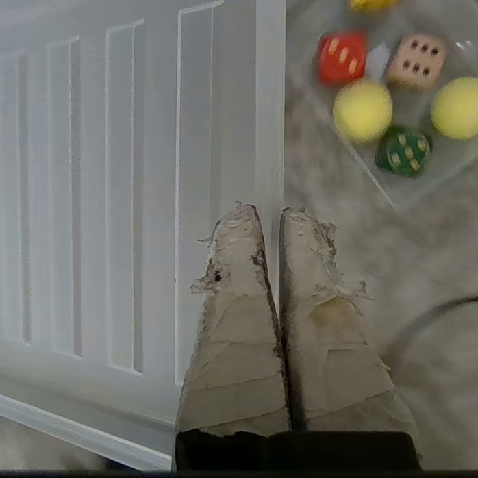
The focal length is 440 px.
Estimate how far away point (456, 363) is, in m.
0.587
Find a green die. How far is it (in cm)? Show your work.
Location: (403, 152)
Endpoints: (378, 144), (427, 159)
Span in the image = √((427 - 378)² + (159 - 144)²) = 51 px
True span ≈ 5.6 cm
Depth = focal length · true span / span in the image = 440 · 5.6 / 51 = 48.3 cm
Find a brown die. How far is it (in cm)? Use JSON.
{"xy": [416, 62], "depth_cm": 47.6}
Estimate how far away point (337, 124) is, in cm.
51.1
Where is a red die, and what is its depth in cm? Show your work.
Location: (342, 56)
Endpoints: (342, 31), (342, 85)
Span in the image = 85 - 31 = 54 px
True span ≈ 5.7 cm
Depth = focal length · true span / span in the image = 440 · 5.7 / 54 = 46.4 cm
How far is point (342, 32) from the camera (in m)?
0.520
